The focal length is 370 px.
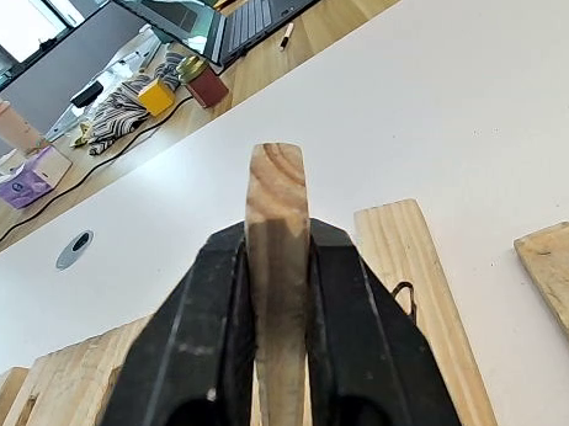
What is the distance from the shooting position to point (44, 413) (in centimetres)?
23.4

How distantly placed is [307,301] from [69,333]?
0.34m

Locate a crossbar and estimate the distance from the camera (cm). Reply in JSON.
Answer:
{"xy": [278, 182], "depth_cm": 8.1}

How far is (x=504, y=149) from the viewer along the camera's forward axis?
0.21 metres

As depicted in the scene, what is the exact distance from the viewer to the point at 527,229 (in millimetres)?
177

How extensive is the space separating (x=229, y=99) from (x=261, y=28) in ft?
0.63

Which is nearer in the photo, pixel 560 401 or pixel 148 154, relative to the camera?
pixel 560 401

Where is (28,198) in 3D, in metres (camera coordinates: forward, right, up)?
(0.809, -0.564, 0.031)

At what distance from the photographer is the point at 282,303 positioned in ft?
0.26

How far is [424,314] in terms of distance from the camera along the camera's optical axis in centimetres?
15.4

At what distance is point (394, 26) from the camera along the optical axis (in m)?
0.38

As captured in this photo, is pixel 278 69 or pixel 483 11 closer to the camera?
pixel 483 11

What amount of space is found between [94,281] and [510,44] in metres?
0.42

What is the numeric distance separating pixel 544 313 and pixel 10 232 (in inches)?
34.66

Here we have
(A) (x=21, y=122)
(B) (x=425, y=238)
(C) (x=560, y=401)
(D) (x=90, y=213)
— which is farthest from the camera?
(A) (x=21, y=122)

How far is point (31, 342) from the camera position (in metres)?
0.36

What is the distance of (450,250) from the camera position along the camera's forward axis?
19.0 centimetres

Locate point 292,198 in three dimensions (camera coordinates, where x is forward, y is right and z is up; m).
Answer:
(0.077, 0.002, 0.003)
